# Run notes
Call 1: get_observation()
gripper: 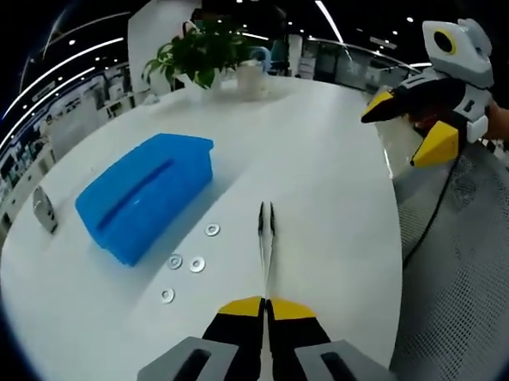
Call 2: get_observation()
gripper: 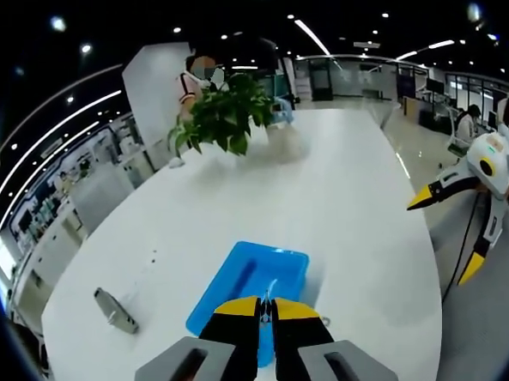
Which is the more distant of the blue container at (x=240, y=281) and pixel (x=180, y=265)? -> pixel (x=180, y=265)
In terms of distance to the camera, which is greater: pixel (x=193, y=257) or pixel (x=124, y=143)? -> pixel (x=124, y=143)
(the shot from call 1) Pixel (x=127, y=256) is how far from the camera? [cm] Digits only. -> 13.2
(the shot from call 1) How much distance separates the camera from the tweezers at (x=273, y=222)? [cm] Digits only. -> 18.1
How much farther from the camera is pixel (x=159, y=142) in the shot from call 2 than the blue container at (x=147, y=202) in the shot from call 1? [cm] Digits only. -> 257.3
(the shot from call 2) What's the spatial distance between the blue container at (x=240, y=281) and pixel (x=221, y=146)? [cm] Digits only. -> 42.1
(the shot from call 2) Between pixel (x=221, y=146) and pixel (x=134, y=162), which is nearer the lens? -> pixel (x=221, y=146)
